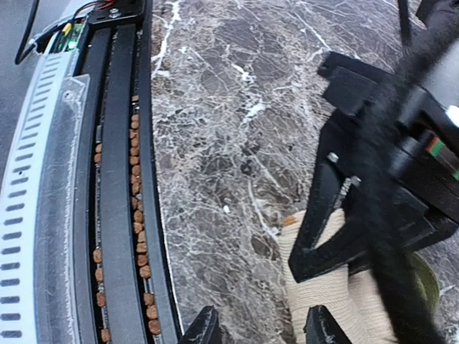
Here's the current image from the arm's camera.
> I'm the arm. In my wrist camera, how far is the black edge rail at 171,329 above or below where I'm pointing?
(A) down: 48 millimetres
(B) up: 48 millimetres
A
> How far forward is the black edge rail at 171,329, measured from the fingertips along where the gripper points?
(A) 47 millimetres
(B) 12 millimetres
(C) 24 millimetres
C
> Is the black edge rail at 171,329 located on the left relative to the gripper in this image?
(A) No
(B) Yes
B
